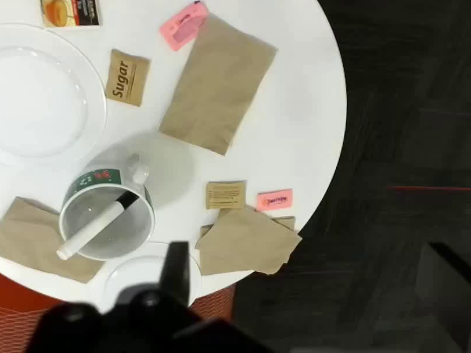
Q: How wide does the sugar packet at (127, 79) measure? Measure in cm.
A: around 4.7 centimetres
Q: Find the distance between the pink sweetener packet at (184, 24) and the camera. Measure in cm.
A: around 53.2 centimetres
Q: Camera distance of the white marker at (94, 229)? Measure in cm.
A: around 57.0 centimetres
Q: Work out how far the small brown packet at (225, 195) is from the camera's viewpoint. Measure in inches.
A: around 26.6 inches
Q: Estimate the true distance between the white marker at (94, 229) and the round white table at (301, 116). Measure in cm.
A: around 33.8 centimetres
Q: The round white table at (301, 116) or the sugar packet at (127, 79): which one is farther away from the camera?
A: the round white table
